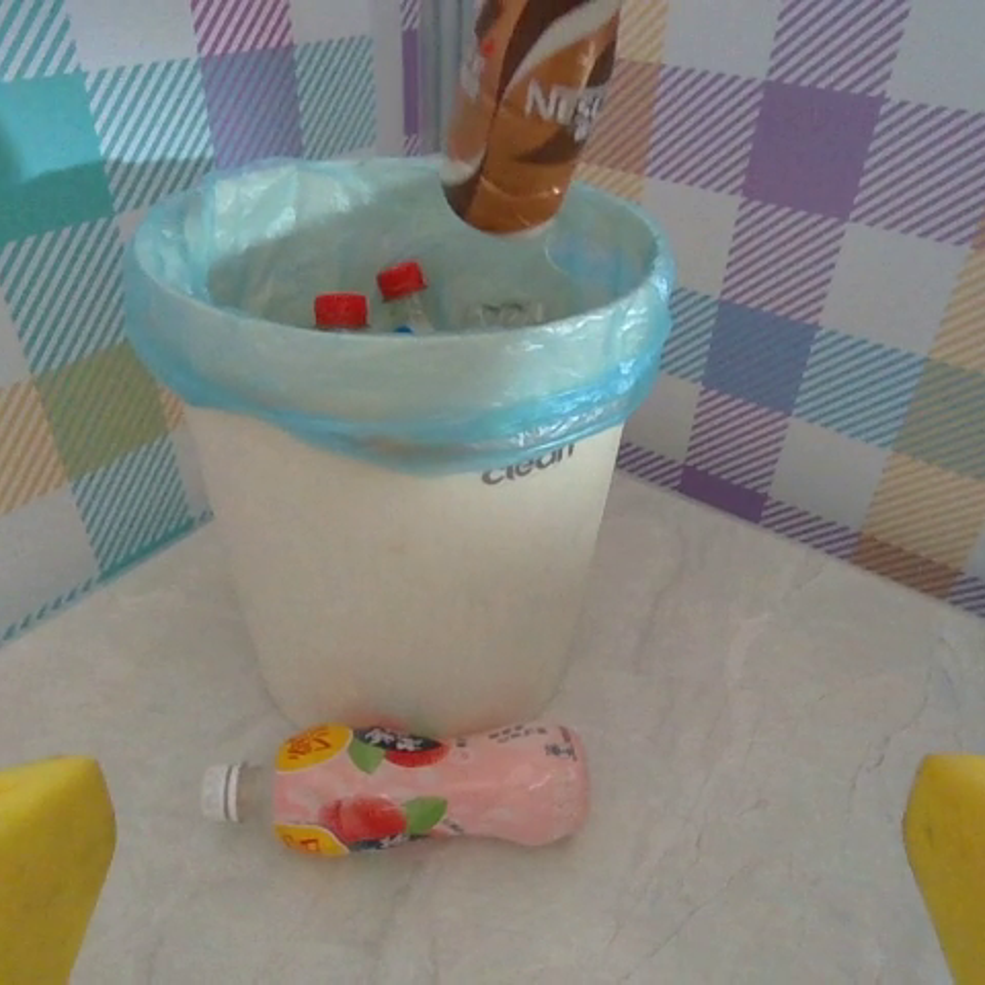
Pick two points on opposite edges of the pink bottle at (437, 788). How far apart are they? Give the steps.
Real size ≈ 20.7 cm
Opposite edges: (204, 791), (587, 787)
Size in pixels = sqrt((587 - 204)^2 + (791 - 787)^2) = 383 px
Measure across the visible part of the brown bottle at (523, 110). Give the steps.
Real size ≈ 5.6 cm
Opposite edges: (457, 98), (594, 124)
Size in pixels = sqrt((594 - 457)^2 + (124 - 98)^2) = 139 px
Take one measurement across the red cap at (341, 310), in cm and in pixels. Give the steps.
Real size ≈ 3.0 cm
Opposite edges: (314, 310), (368, 310)
Size in pixels = 368 - 314 = 54 px
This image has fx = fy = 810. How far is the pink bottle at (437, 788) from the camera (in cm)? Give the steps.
Distance = focal length * real size / size in pixels = 810 * 20.7 / 383 = 43.8 cm
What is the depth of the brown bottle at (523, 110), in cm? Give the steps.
Distance = focal length * real size / size in pixels = 810 * 5.6 / 139 = 32.6 cm
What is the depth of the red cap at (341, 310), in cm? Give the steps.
Distance = focal length * real size / size in pixels = 810 * 3.0 / 54 = 45.0 cm
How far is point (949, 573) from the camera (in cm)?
70.0
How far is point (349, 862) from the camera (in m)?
0.447
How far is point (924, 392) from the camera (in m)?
0.646
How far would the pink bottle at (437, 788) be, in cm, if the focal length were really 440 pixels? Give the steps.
Distance = focal length * real size / size in pixels = 440 * 20.7 / 383 = 23.8 cm
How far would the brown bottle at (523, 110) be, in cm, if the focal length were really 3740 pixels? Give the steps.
Distance = focal length * real size / size in pixels = 3740 * 5.6 / 139 = 150.7 cm
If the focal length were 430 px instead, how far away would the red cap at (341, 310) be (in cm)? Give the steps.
Distance = focal length * real size / size in pixels = 430 * 3.0 / 54 = 23.9 cm
